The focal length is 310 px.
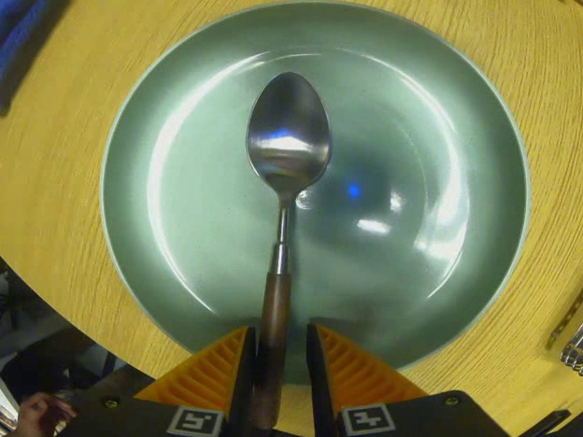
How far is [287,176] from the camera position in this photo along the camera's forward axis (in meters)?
0.136

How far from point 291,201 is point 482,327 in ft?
0.495

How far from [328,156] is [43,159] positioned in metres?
0.215

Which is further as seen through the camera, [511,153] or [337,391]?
[511,153]

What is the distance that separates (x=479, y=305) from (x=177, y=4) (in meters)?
0.274

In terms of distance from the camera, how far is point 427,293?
0.465 feet

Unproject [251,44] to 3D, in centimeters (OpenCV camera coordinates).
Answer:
(-1.9, -10.0, 12.9)

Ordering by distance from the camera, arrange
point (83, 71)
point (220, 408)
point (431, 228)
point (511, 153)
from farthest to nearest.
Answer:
point (83, 71)
point (431, 228)
point (511, 153)
point (220, 408)

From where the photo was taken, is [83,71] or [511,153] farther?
[83,71]

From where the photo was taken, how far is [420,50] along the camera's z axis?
0.383ft

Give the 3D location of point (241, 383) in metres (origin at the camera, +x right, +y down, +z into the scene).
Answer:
(-0.018, 0.069, 0.095)

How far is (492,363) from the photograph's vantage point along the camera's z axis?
15.9 centimetres

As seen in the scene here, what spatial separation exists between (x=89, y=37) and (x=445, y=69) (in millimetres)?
251

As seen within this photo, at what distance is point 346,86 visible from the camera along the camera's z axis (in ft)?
0.445

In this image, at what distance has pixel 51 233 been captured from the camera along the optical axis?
184 mm

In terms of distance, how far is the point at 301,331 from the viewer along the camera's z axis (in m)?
0.153

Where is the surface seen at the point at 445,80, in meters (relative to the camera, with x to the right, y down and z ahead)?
(0.075, -0.076, 0.121)

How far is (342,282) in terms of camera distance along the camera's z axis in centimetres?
15.1

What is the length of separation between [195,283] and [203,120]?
9.7 centimetres

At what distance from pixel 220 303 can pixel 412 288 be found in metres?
0.100

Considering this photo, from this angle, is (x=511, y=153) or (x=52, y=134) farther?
(x=52, y=134)

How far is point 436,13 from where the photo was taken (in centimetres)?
12.8

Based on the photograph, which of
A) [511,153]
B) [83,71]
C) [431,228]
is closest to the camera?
[511,153]
